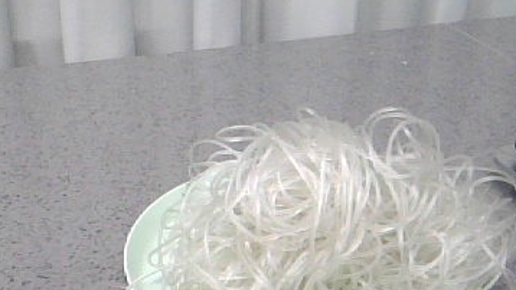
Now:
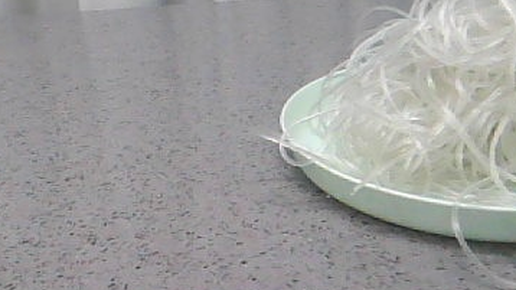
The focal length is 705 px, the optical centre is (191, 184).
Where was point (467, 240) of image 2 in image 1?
out of view
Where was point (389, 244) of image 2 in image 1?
out of view
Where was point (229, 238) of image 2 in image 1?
out of view
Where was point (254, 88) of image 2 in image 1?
[104, 193]
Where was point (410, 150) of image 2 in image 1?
out of view
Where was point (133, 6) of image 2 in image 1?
out of view
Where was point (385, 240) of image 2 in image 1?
out of view
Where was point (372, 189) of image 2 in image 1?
out of view
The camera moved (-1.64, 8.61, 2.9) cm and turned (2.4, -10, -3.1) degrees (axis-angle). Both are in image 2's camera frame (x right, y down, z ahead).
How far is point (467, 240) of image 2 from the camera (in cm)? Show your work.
In image 1: out of view, so can't triangulate
Estimated depth ≈ 27.4 cm
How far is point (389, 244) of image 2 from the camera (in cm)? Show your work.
In image 1: out of view, so can't triangulate
Estimated depth ≈ 27.5 cm
